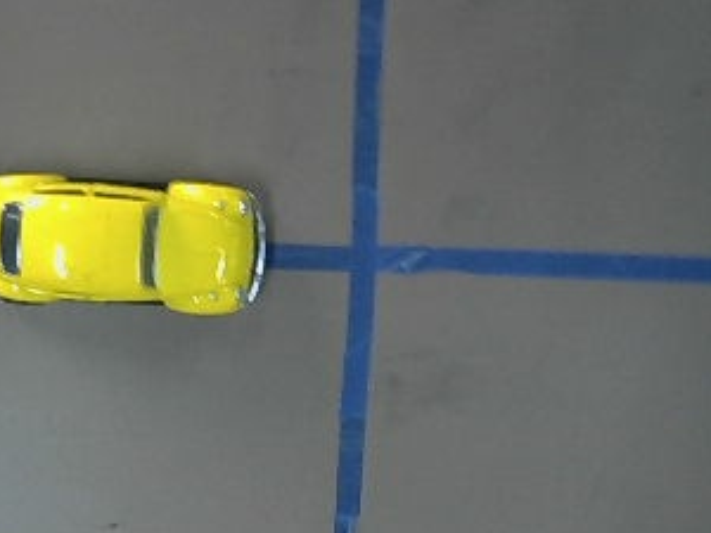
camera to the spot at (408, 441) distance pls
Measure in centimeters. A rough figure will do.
44 cm

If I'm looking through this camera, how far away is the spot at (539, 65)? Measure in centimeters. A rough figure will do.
43 cm

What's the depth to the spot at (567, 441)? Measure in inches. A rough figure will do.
17 in

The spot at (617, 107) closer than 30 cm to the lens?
No

